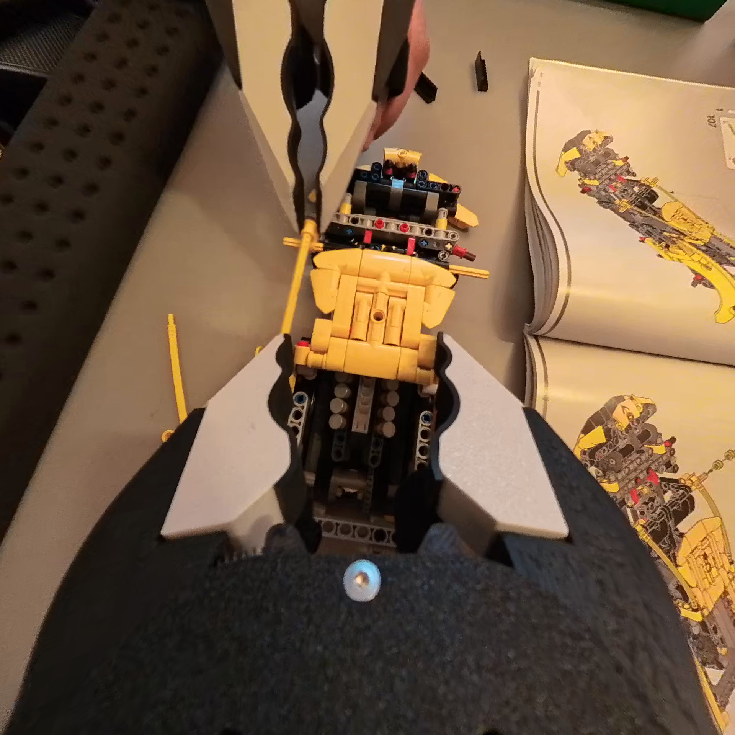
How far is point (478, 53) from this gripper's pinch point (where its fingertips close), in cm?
29.1

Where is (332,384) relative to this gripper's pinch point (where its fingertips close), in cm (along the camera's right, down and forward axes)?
(-1.7, 2.4, 0.9)

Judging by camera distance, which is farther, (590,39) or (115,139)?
(590,39)

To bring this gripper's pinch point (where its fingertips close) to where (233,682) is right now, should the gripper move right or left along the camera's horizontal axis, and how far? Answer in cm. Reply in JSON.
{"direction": "left", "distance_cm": 1.6}

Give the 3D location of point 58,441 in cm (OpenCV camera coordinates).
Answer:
(-18.5, 4.5, 18.5)

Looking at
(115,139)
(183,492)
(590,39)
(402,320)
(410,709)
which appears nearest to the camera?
(410,709)

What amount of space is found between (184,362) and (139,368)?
0.090 ft

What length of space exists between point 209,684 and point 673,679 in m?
0.063

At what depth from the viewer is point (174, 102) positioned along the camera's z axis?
22.7 centimetres

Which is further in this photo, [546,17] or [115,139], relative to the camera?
[546,17]

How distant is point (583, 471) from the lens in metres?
0.072

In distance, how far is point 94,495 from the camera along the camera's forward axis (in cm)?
17.9

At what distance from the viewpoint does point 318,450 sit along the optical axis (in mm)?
155

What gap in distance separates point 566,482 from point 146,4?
41.5 cm

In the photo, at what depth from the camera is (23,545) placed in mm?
171

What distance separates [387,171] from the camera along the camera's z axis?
198mm

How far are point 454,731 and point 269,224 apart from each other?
0.833 ft

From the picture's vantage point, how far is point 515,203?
0.785 feet

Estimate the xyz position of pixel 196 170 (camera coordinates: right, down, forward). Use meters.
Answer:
(-0.129, -0.149, 0.234)

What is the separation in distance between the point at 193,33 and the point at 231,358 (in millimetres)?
260

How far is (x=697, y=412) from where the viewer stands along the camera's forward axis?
0.185 m

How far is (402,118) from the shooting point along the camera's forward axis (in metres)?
0.254

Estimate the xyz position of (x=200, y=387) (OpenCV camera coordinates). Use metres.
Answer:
(-0.106, 0.013, 0.196)

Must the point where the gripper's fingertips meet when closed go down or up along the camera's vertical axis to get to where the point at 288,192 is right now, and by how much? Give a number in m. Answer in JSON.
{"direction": "up", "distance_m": 0.075}

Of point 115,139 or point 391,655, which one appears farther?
point 115,139

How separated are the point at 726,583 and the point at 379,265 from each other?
0.880 ft

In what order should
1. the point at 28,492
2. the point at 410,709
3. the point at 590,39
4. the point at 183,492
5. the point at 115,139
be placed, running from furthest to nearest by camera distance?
the point at 590,39 → the point at 115,139 → the point at 28,492 → the point at 183,492 → the point at 410,709
